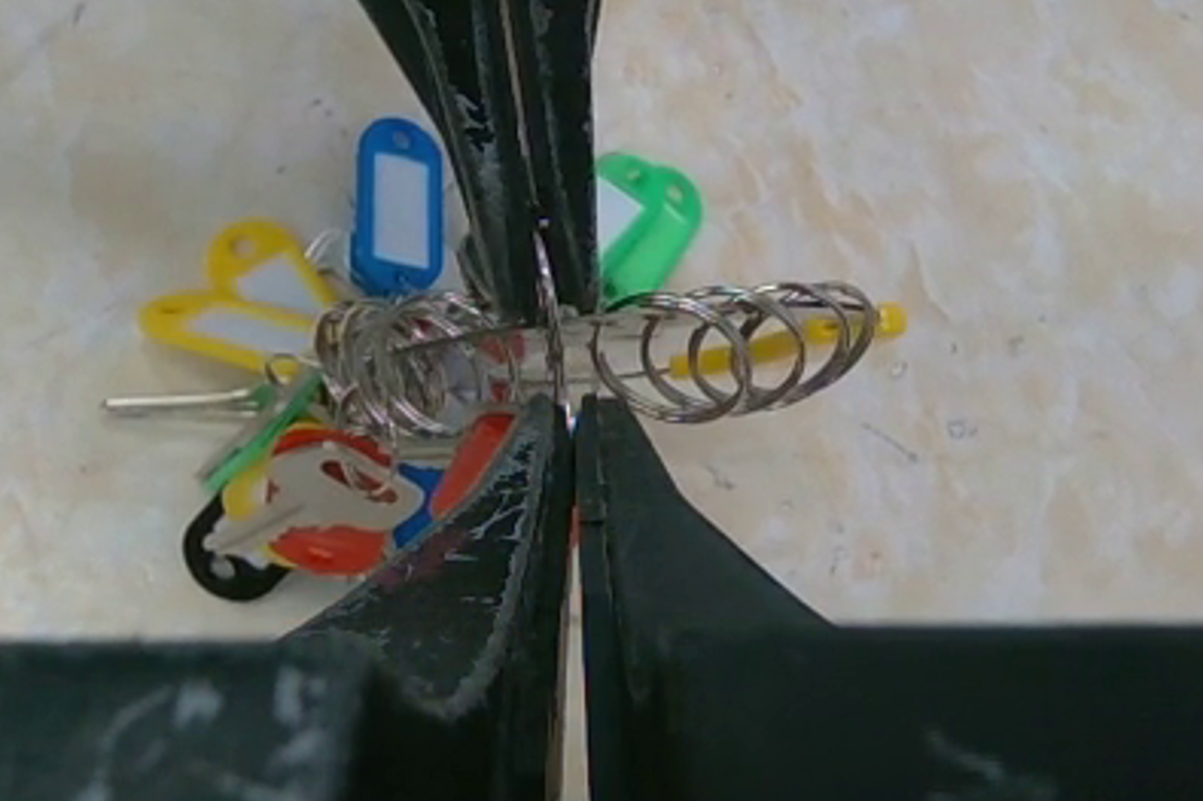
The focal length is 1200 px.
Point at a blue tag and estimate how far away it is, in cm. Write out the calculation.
Location: (403, 175)
Edge pixels: (357, 208), (443, 208)
Apparent size = 443 - 357 = 86 px
Real size: about 2.1 cm
Depth = focal length * real size / apparent size = 1200 * 2.1 / 86 = 29.3 cm
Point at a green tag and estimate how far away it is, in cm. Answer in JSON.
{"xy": [647, 199], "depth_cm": 32.0}
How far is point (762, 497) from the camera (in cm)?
31.1
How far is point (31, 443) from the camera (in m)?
0.247
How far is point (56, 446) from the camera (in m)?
0.249
